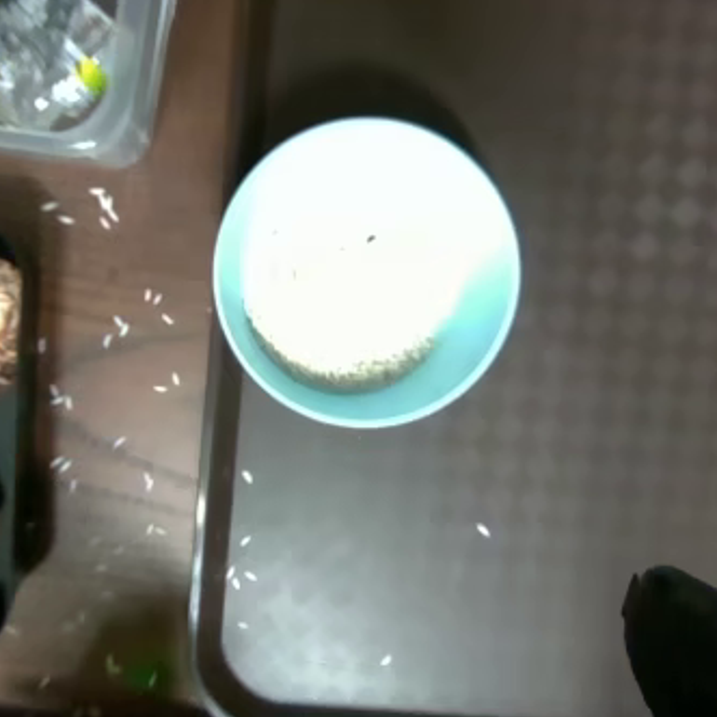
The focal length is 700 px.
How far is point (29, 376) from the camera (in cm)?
31.5
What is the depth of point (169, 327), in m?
0.322
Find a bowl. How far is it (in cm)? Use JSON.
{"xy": [374, 171], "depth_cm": 28.6}
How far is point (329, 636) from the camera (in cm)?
33.7
